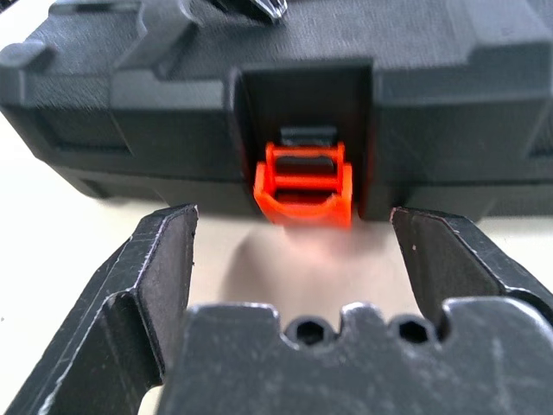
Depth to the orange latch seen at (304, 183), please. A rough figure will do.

10 centimeters

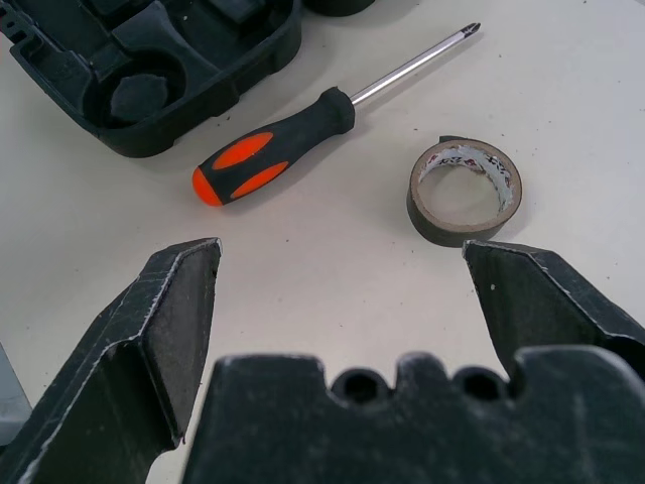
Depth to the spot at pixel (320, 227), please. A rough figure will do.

21 centimeters

